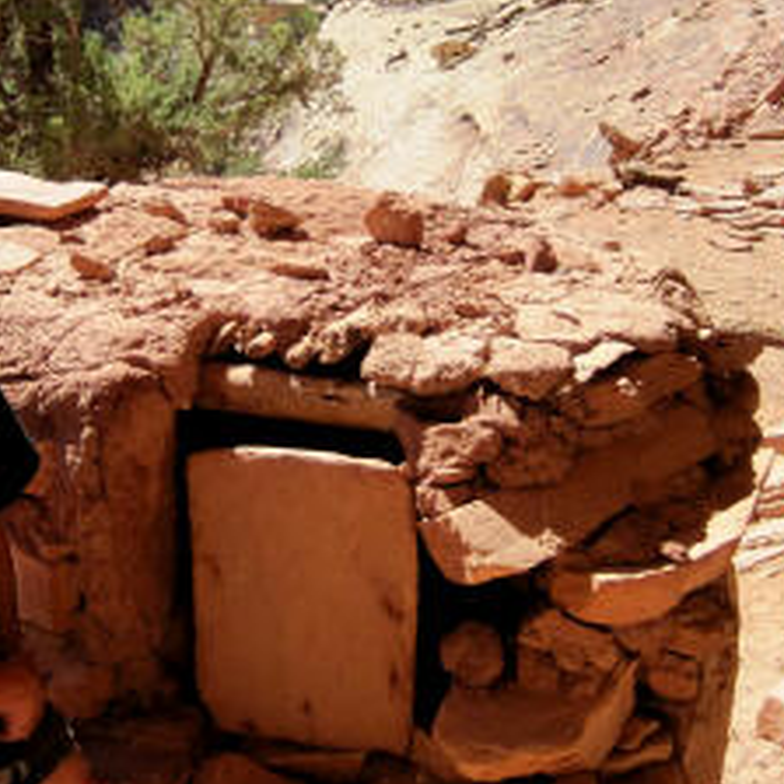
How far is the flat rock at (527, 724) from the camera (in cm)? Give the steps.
Endpoints: (418, 739), (633, 711)
Actual span ≈ 41.3 cm
Span in the image = √((633 − 418)² + (739 − 711)²) = 217 px
Focal length ≈ 1300 px
Distance = focal length × actual span / span in the image = 1300 × 41.3 / 217 = 247.4 cm
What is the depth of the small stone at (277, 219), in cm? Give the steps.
Endpoints: (246, 213), (302, 231)
Actual span ≈ 15.9 cm
Span in the image = √((302 − 246)² + (231 − 213)²) = 59 px
Distance = focal length × actual span / span in the image = 1300 × 15.9 / 59 = 350.3 cm
